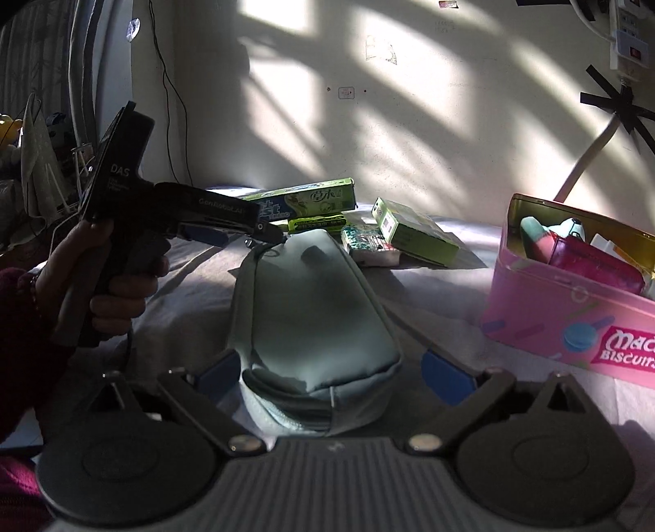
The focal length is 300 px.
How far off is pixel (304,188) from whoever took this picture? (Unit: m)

Around 0.405 meters.

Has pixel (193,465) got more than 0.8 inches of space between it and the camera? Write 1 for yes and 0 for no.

1

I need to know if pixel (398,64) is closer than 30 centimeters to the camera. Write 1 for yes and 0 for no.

0

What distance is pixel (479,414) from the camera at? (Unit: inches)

I'd estimate 2.6 inches.

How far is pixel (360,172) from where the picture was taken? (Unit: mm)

Close to 559 millimeters.

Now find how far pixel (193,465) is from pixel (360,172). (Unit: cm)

Straight line: 57.4 centimeters.

